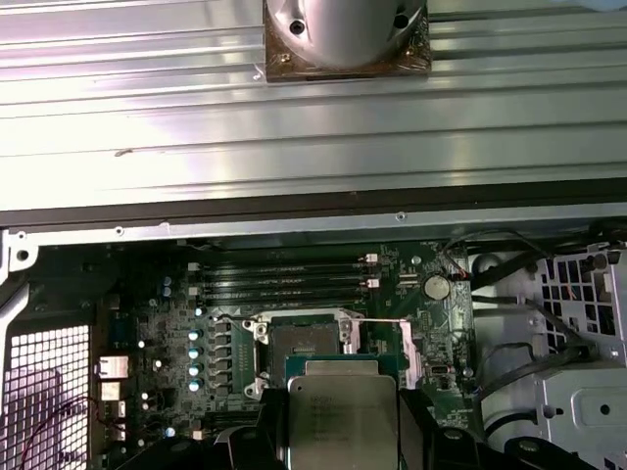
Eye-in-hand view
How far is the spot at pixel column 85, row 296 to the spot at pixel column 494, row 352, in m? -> Best guess: 0.326 m.
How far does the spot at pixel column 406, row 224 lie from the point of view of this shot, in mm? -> It's about 186 mm away.
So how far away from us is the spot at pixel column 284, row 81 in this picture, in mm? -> About 380 mm.
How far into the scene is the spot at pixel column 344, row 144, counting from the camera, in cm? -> The spot at pixel column 344, row 144 sits about 37.0 cm away.
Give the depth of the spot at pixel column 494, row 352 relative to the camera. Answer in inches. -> It's roughly 13.1 in from the lens.
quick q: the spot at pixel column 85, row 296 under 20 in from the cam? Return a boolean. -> true
